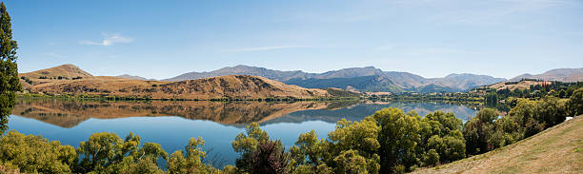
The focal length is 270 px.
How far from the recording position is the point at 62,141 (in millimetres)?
66188

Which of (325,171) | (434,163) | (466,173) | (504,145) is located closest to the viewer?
(466,173)

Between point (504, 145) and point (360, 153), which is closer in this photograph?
point (360, 153)

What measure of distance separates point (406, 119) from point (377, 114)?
4730 mm

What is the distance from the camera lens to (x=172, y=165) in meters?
36.8

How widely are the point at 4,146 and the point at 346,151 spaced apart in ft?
137

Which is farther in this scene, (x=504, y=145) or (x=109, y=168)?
(x=504, y=145)

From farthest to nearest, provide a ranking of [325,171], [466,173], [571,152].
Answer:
[325,171] → [466,173] → [571,152]

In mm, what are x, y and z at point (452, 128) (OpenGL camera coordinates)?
(34058, -8894, -57312)

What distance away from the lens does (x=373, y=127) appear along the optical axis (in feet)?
140

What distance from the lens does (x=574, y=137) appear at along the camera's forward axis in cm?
2764

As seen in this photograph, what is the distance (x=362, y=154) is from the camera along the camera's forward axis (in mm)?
40156

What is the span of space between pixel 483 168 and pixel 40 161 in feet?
166

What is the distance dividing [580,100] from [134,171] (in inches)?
3370

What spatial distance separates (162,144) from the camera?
66.6 metres

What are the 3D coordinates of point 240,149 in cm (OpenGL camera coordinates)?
(-749, -925, -3972)

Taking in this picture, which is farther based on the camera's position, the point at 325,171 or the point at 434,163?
the point at 434,163

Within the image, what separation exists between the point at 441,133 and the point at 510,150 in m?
20.8

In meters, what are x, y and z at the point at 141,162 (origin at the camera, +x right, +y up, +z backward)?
(-19.18, -9.62, -34.53)

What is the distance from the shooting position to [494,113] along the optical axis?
2717 inches

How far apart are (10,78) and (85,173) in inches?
654

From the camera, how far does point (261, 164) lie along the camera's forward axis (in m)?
24.5

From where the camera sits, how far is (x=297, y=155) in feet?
137
